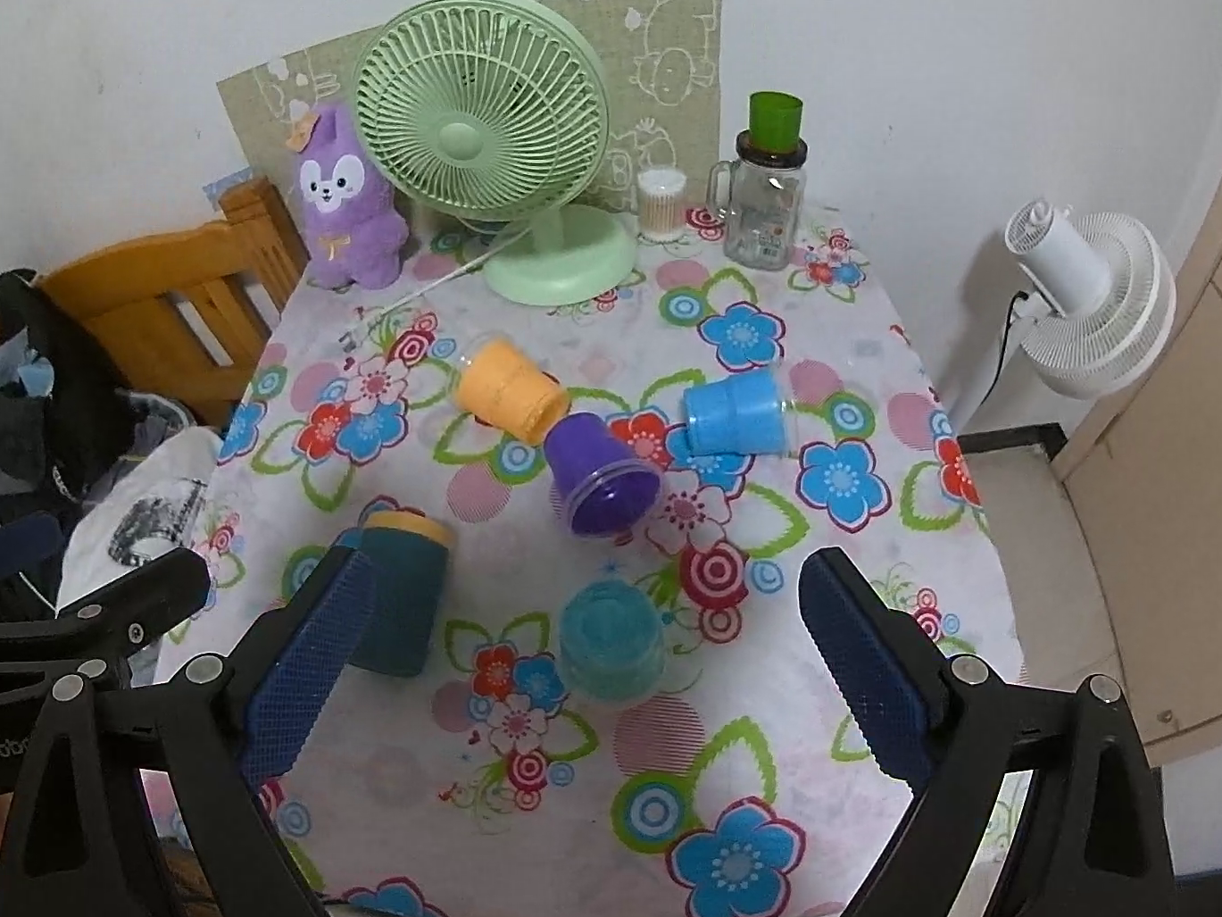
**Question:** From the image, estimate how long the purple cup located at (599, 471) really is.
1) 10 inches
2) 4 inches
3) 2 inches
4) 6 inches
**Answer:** 2

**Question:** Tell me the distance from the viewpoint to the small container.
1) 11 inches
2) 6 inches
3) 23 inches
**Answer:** 3

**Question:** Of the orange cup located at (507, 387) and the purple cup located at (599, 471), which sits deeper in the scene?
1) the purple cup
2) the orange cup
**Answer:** 2

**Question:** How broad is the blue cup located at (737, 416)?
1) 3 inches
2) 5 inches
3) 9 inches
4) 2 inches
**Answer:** 1

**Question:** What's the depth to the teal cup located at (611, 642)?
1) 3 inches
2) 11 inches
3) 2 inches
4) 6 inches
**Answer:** 2

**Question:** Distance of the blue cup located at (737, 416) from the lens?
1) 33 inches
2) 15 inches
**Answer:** 2

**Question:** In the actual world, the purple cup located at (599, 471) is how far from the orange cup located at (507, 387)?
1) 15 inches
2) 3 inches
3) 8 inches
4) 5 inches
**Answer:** 4

